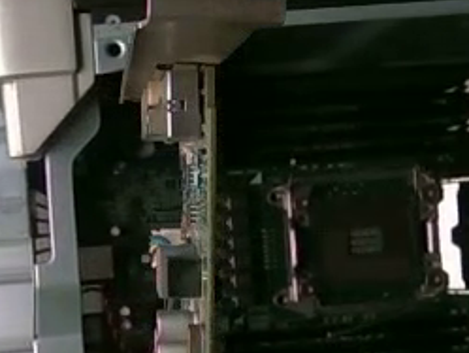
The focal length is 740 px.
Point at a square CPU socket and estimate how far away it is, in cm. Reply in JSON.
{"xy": [362, 229], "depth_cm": 40.2}
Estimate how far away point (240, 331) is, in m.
0.402
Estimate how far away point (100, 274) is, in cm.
37.3
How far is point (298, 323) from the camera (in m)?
0.402
